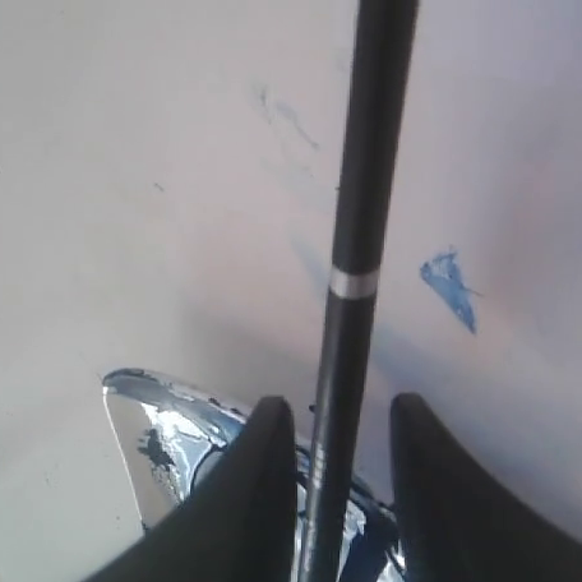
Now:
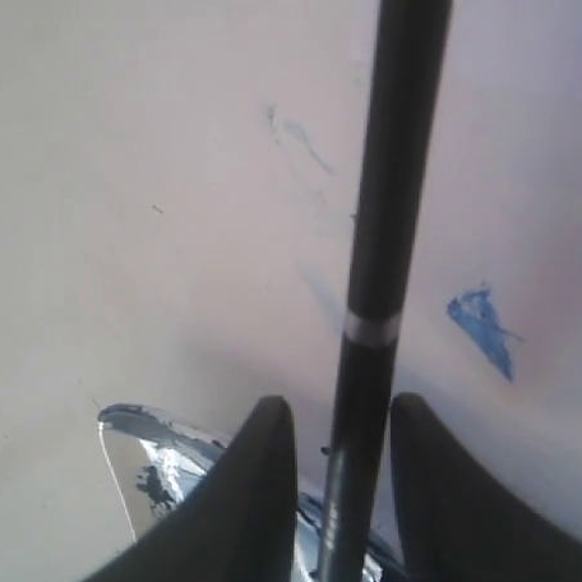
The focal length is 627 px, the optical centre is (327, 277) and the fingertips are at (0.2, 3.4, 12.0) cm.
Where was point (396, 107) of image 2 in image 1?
[369, 87]
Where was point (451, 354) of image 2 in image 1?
[423, 312]
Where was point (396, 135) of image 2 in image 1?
[369, 112]
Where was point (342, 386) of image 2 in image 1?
[327, 344]
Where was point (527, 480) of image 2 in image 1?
[489, 424]
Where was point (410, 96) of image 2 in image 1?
[382, 77]
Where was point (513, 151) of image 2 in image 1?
[475, 128]
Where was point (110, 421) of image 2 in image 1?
[114, 386]
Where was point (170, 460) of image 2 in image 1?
[170, 423]
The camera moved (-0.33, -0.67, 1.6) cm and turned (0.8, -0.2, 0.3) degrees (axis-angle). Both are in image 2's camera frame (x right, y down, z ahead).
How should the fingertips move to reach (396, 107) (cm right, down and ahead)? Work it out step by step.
In image 1: (369, 87)
Lens distortion: small
Corrected for the turn = (369, 87) rotated by (-0.8, 0.2, -0.3) degrees = (370, 96)
Disparity in x = 370 - 396 = -26 px
Pixels from centre = 370 - 327 = 43 px
Depth = (focal length * move right - pixels from centre * move ahead) / disparity = (627 * (-0.33) - 43 * 1.6) / (-26) = (-206.91 - 68.8) / (-26) = -275.71 / (-26) = 10.6 cm
Right of the camera = (x - centre x) * depth / focal length = (396 - 327) * 10.6 / 627 = 1.2 cm
Down from the camera = (y - centre y) * depth / focal length = (107 - 277) * 10.6 / 627 = -2.9 cm
Offset = (right, down, depth) - fingertips = (1.2, -2.9, 10.6) - (0.2, 3.4, 12.0) = (1.0, -6.3, -1.4) cm
Between the fingers? no
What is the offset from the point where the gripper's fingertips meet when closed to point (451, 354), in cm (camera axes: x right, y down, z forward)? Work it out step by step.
In image 1: (423, 312)
Lens distortion: small
Corrected for the turn = (423, 312) rotated by (-0.8, 0.2, -0.3) degrees = (426, 320)
Disparity in y = 320 - 354 = -34 px
Pixels from centre = 320 - 277 = 43 px
Depth = (focal length * move down - pixels from centre * move ahead) / disparity = (627 * (-0.67) - 43 * 1.6) / (-34) = (-420.09 - 68.8) / (-34) = -488.89 / (-34) = 14.4 cm
Right of the camera = (x - centre x) * depth / focal length = (451 - 327) * 14.4 / 627 = 2.8 cm
Down from the camera = (y - centre y) * depth / focal length = (354 - 277) * 14.4 / 627 = 1.8 cm
Offset = (right, down, depth) - fingertips = (2.8, 1.8, 14.4) - (0.2, 3.4, 12.0) = (2.6, -1.6, 2.4) cm
Between the fingers? no
